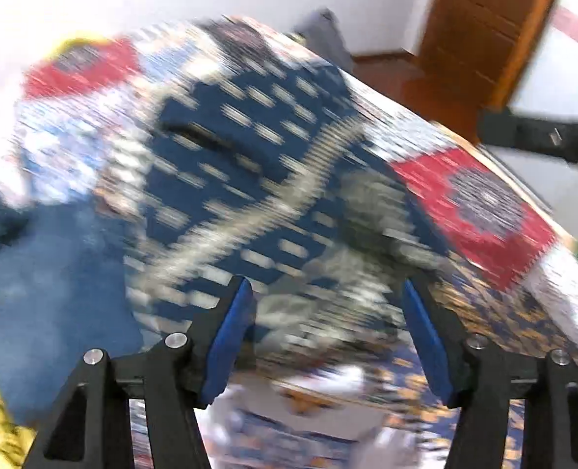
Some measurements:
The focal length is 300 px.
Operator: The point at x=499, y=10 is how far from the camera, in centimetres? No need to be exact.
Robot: 104 centimetres
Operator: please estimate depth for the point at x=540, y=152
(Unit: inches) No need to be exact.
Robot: 3 inches
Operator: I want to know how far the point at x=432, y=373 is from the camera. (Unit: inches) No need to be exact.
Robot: 3 inches
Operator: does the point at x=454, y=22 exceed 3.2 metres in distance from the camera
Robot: no
